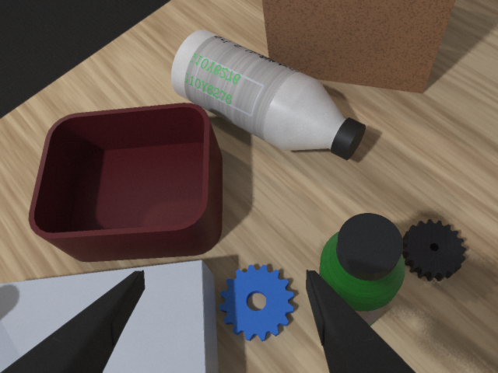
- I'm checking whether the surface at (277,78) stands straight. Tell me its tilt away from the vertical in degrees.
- 85 deg
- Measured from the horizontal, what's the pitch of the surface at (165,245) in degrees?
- 90 deg
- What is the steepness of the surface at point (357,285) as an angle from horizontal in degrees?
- 68 deg
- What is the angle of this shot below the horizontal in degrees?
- 62 deg
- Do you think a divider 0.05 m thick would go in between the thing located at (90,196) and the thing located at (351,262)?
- yes
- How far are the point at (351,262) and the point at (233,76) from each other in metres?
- 0.19 m
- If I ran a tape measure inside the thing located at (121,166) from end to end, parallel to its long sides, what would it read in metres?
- 0.12 m
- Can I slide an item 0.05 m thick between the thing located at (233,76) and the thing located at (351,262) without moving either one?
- yes
